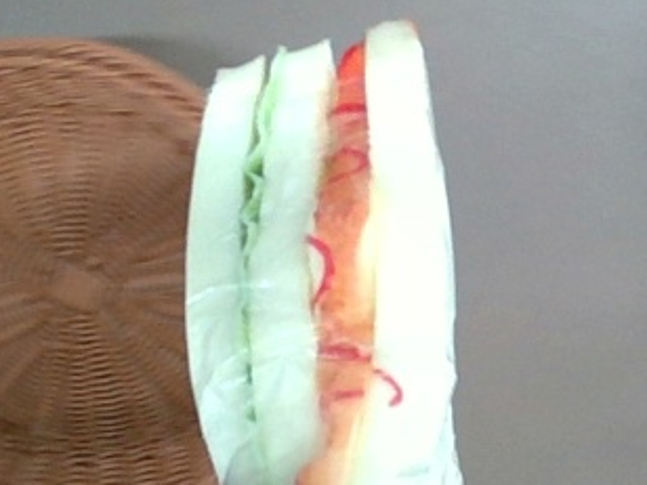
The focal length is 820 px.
The picture puts point <236, 469> at a depth of 13.5 centimeters.
When the reddish-brown wicker basket at <1, 276> and the sandwich at <320, 349> are compared by distance to the camera, the closer is the sandwich.
Between point <95, 198> and point <353, 257>, the nearer to the camera turns out to be point <353, 257>.
